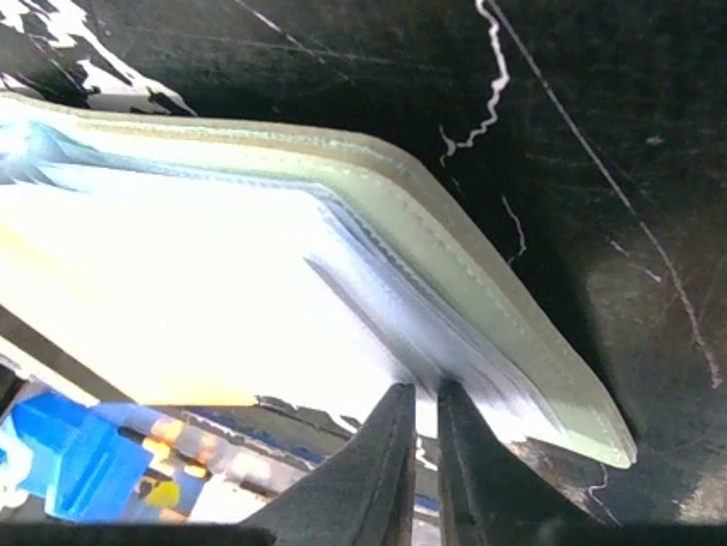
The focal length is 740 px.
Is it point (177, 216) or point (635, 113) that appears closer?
point (635, 113)

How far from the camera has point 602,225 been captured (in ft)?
0.27

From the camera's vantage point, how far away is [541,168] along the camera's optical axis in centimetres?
8.0

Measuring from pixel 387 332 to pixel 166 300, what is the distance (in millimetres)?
48

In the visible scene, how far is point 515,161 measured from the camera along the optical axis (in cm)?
8.1

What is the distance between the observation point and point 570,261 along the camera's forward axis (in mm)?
94

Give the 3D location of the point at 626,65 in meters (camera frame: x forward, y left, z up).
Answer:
(0.061, -0.022, 0.018)

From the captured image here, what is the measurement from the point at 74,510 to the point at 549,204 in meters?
0.89

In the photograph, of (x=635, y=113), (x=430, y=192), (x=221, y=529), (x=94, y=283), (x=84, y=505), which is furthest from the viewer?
(x=84, y=505)

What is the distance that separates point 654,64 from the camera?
0.06 m

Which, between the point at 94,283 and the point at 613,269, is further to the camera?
the point at 94,283

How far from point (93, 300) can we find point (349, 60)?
0.10 meters

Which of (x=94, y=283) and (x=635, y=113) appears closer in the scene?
(x=635, y=113)

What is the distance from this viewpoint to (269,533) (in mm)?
75

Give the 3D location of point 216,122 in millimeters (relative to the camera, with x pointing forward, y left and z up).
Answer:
(95, 18, 19)

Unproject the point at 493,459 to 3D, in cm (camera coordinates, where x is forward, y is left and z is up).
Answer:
(9.8, -1.8, -2.5)

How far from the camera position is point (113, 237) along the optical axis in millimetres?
121

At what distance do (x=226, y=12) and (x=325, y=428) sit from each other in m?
0.24

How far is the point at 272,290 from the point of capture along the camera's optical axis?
117 millimetres

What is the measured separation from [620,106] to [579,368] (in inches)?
2.32

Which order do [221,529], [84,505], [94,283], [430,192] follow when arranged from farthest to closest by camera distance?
[84,505] > [94,283] > [430,192] > [221,529]

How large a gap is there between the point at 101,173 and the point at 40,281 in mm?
54

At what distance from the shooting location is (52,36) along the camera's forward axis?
10.6cm
